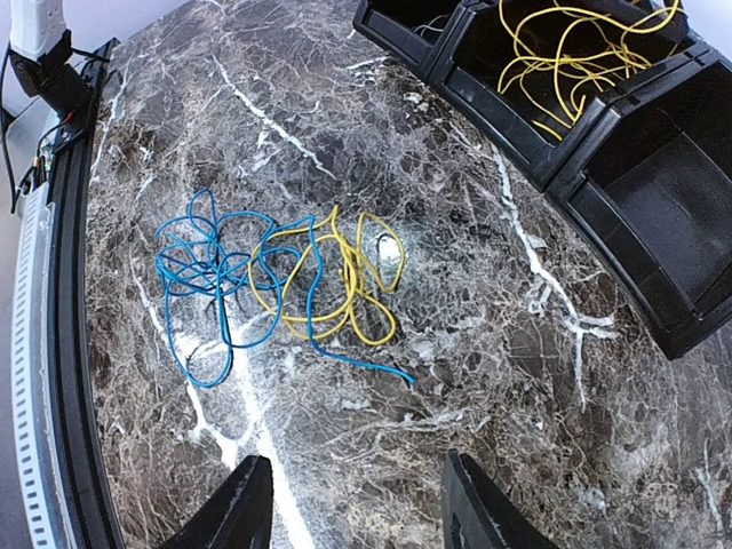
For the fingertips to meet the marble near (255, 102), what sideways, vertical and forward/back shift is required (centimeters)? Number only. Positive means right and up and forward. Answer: (-9.5, 8.9, 31.0)
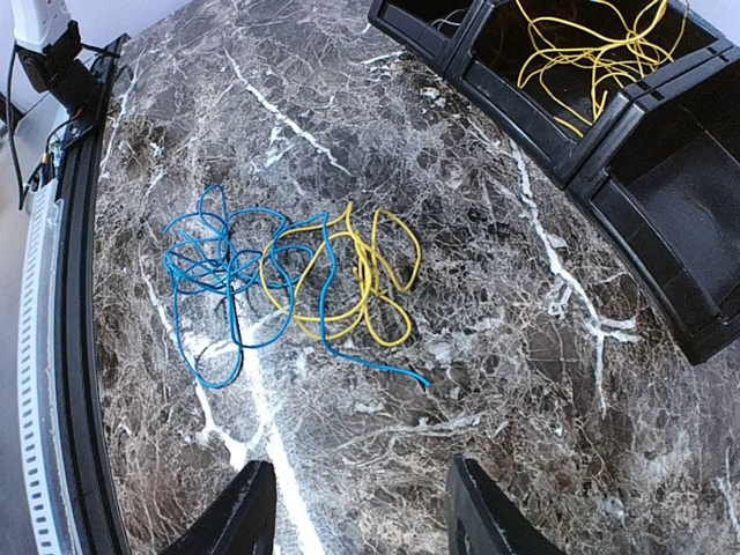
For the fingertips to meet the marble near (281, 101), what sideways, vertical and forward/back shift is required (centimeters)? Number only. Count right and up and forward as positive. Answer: (-7.1, 9.0, 29.9)
